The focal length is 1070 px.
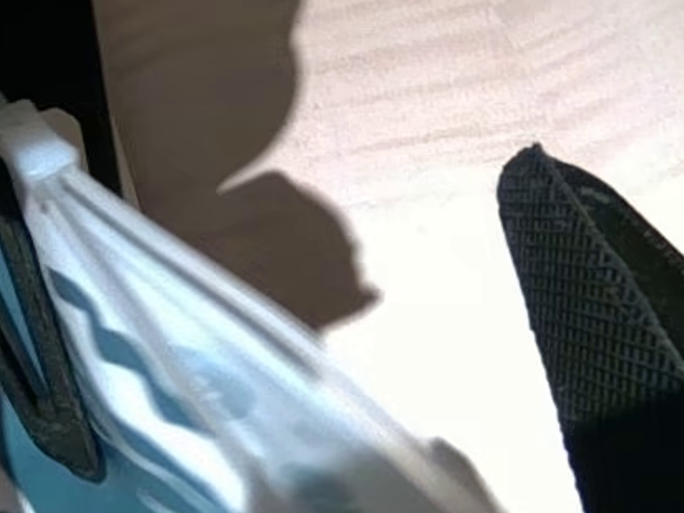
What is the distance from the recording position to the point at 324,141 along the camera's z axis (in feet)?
1.172

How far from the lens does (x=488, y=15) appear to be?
0.365 m

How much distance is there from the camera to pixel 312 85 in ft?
1.192

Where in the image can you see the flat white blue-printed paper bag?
[188, 495]

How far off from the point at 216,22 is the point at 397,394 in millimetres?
141

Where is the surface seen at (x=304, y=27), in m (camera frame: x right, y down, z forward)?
(-0.013, -0.078, 0.370)

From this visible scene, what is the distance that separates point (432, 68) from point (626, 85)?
5.7 centimetres

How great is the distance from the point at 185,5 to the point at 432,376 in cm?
15.3

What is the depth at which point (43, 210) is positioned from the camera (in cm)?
17.2

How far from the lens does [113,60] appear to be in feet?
1.225

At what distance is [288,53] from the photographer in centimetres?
36.7

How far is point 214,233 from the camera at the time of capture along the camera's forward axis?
0.351m

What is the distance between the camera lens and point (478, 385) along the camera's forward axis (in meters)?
0.333

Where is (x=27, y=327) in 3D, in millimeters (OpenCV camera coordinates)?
(-54, 12, 180)
